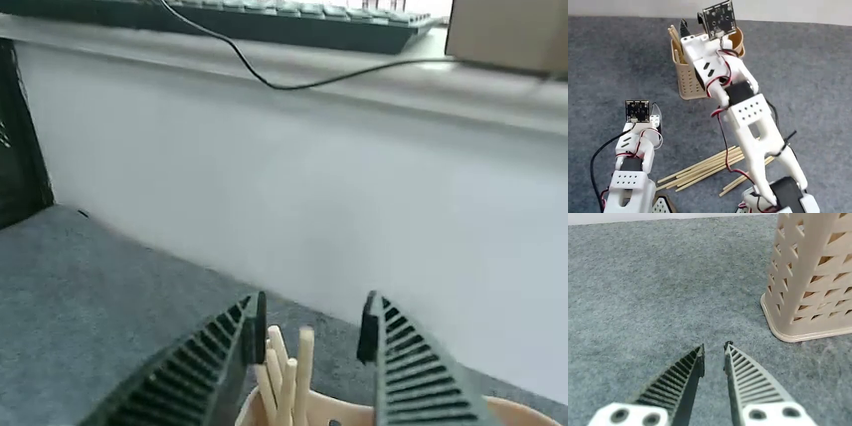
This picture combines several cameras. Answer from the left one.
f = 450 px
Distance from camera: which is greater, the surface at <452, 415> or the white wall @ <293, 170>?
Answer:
It would be the white wall @ <293, 170>.
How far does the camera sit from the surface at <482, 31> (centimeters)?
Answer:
Depth: 27.5 centimeters.
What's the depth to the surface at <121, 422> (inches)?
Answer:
The surface at <121, 422> sits about 3.1 inches away.
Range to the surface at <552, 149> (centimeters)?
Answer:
Somewhere near 29.9 centimeters.
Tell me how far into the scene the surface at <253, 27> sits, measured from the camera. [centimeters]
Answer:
Maybe 35.1 centimeters.
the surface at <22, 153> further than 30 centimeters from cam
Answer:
Yes.
